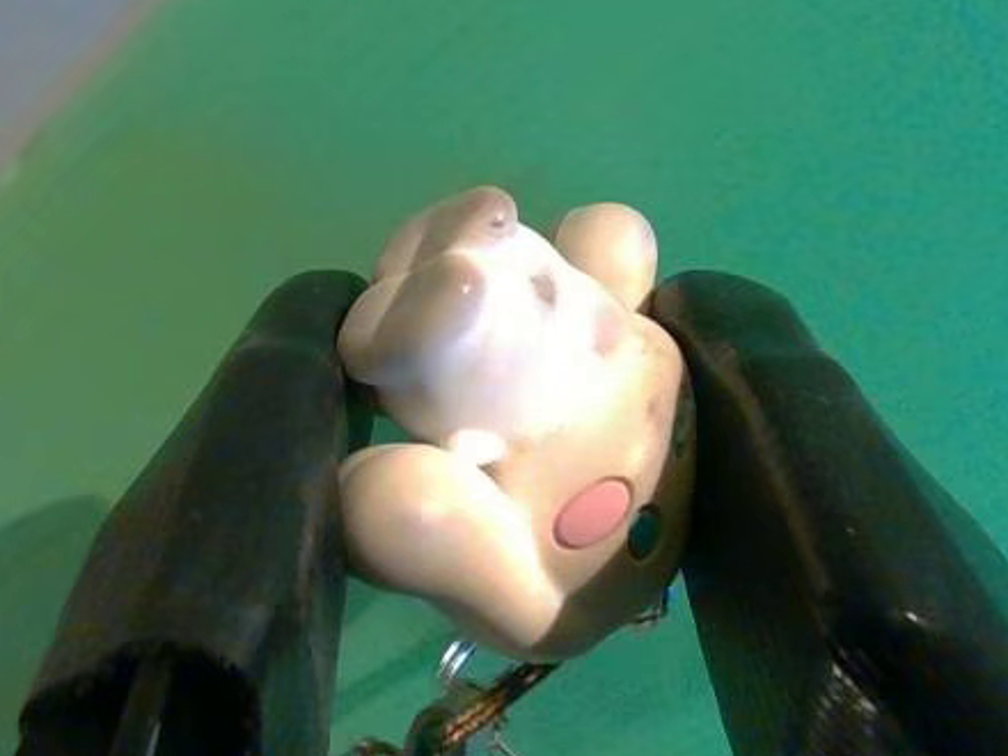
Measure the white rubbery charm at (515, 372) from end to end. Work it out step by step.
Actual size ≈ 3.8 cm
Opposite edges: (513, 204), (520, 658)
Size in pixels = √((520 − 513)² + (658 − 204)²) = 454 px
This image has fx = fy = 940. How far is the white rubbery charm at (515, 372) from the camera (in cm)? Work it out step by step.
Depth = focal length × actual size ÷ size in pixels = 940 × 3.8 ÷ 454 = 7.9 cm
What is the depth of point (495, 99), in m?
0.11
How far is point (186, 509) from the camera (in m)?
0.06
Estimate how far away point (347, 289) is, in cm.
9.6
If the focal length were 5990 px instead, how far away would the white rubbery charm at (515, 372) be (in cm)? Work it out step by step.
Depth = focal length × actual size ÷ size in pixels = 5990 × 3.8 ÷ 454 = 50.1 cm
